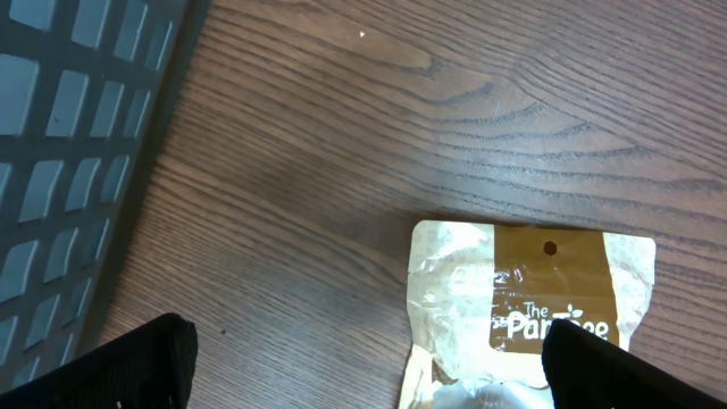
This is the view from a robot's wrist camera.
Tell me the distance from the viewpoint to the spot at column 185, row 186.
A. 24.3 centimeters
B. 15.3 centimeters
A
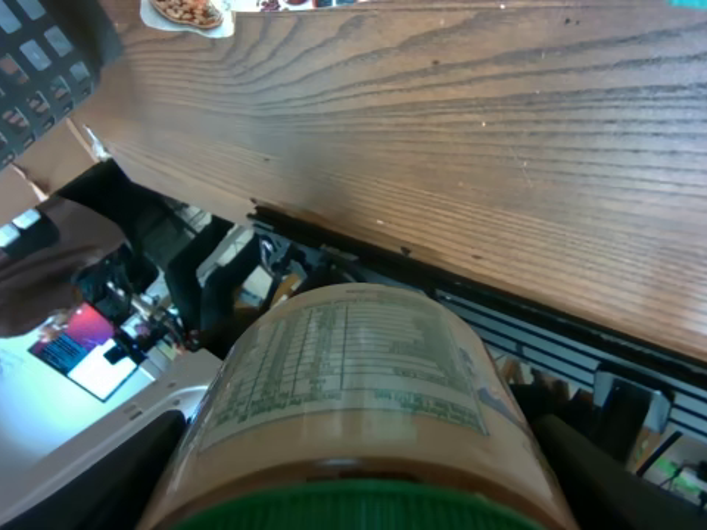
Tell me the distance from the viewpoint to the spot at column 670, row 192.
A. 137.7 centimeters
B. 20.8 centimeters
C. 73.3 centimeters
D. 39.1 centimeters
B
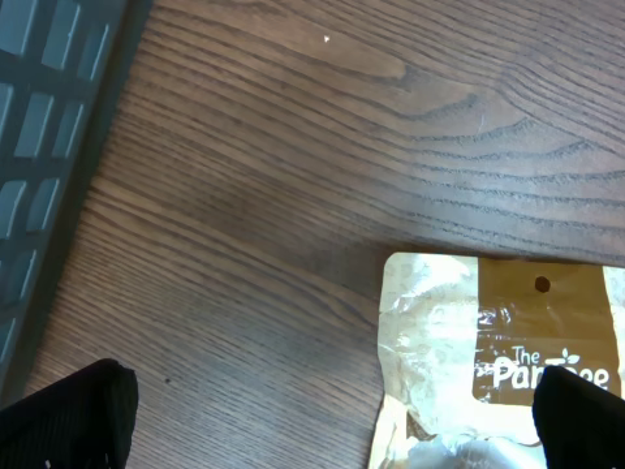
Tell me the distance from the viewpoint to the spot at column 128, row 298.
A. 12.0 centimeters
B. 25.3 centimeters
B
